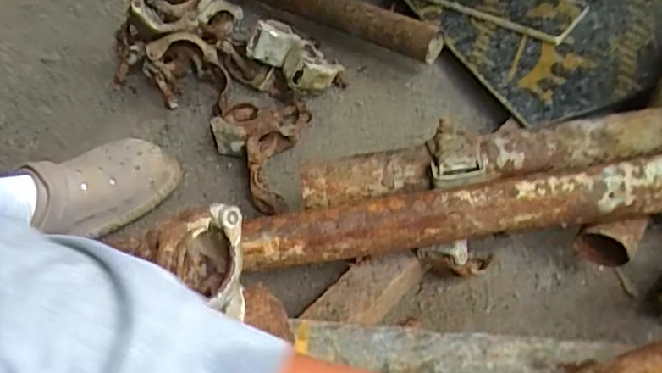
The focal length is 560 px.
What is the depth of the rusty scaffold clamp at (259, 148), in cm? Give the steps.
Endpoints: (267, 107), (267, 214)
Actual size: about 13.0 cm
Size in pixels = 214 - 107 = 107 px
Depth = focal length * actual size / size in pixels = 560 * 13.0 / 107 = 68.0 cm
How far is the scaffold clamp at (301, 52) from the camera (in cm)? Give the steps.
Endpoints: (257, 20), (344, 86)
Actual size: about 14.6 cm
Size in pixels = sqrt((344 - 257)^2 + (86 - 20)^2) = 109 px
Depth = focal length * actual size / size in pixels = 560 * 14.6 / 109 = 75.0 cm
